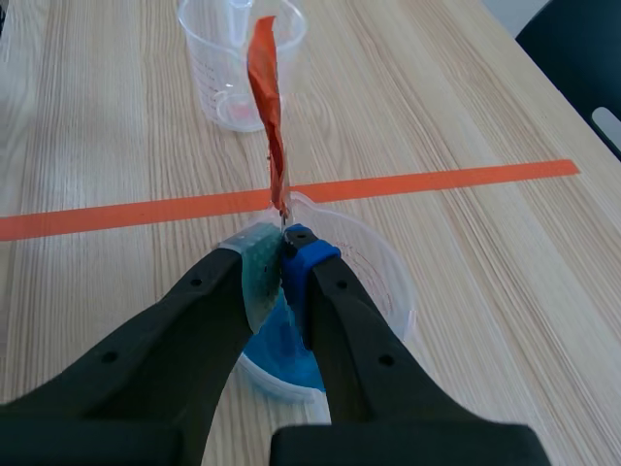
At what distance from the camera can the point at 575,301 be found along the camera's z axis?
0.298m

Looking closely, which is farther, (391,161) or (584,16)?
(584,16)

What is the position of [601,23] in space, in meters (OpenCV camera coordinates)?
(0.408, -0.298, 0.538)

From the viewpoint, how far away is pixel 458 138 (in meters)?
0.378

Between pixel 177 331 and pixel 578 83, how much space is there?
693mm

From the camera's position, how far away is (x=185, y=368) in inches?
2.94

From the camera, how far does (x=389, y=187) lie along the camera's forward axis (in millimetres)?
329

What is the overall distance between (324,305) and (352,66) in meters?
0.383

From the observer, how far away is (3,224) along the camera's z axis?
0.255m

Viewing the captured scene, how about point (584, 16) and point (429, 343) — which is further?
point (584, 16)

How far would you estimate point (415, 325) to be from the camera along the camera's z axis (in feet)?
0.874

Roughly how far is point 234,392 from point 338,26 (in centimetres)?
41.4

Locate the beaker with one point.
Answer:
(383, 268)

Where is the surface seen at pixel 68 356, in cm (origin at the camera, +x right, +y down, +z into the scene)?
(-14.6, 7.4, 22.1)

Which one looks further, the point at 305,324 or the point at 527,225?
the point at 527,225

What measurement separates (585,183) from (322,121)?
0.881ft

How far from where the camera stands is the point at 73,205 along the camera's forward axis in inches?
10.71

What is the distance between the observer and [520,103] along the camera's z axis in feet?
1.399
